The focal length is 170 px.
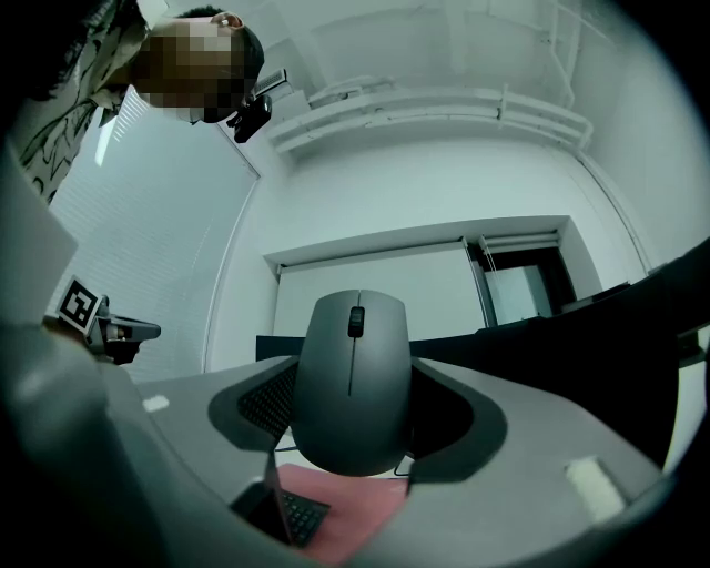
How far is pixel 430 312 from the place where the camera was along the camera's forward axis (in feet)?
2.707

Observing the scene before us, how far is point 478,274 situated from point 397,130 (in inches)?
62.29

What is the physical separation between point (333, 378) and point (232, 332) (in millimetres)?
988

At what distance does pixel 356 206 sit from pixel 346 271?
42.1 centimetres

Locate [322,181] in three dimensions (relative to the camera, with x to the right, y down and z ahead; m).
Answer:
(-0.275, -0.821, 1.263)

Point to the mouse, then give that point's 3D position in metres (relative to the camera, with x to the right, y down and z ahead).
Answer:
(353,378), at (-0.001, 0.055, 0.086)

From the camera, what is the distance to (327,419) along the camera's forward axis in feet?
0.247

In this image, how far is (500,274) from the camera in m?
1.060

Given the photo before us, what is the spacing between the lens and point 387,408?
7.8 cm

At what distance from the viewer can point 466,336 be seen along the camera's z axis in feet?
0.955

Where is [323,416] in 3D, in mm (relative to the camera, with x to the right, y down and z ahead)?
(-18, 76, 77)

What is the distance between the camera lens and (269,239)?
1.138 meters

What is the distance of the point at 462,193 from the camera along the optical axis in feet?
2.839

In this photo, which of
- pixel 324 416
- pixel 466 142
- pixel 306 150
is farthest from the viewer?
pixel 306 150

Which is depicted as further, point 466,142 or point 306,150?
point 306,150

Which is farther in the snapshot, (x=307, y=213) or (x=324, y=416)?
(x=307, y=213)

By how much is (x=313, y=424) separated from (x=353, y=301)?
0.079 m

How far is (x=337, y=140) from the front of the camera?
153.0cm
